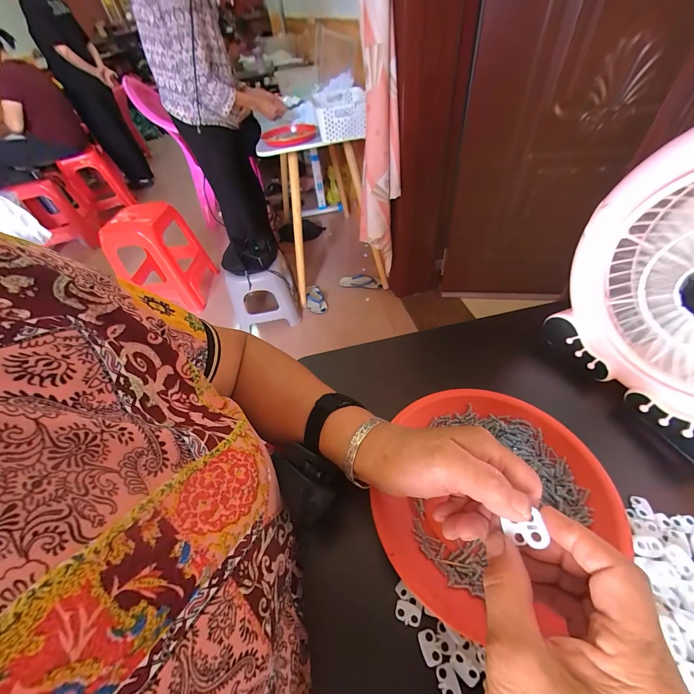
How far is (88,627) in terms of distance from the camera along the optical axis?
0.129 meters

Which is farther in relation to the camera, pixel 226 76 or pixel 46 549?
pixel 226 76

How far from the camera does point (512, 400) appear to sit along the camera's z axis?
31.1 centimetres

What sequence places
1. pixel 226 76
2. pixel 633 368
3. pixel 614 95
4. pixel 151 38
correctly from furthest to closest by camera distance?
pixel 226 76
pixel 151 38
pixel 614 95
pixel 633 368

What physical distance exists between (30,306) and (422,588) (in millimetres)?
304

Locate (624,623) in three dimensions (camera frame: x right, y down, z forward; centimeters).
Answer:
(11.8, 11.7, 13.0)

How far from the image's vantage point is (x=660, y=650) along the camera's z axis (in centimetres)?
12.3

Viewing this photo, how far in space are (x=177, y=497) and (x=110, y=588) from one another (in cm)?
4.6

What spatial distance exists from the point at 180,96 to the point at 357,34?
2.149ft

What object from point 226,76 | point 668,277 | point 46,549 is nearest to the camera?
point 46,549

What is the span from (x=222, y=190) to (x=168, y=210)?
1.550 feet

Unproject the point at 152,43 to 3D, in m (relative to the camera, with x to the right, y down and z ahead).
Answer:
(-0.651, -1.017, 1.021)

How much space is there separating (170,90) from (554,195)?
148.9 centimetres

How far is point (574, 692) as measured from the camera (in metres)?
0.124

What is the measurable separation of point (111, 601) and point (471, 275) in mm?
1622

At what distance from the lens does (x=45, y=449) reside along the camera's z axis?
0.139 metres

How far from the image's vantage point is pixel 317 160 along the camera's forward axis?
6.970 ft

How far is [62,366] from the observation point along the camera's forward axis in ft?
0.525

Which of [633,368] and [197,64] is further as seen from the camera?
[197,64]

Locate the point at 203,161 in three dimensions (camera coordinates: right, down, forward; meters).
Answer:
(-0.592, -0.763, 1.258)

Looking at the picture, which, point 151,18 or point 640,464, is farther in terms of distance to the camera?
point 151,18

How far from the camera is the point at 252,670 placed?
170 millimetres

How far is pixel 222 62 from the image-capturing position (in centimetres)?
110.7
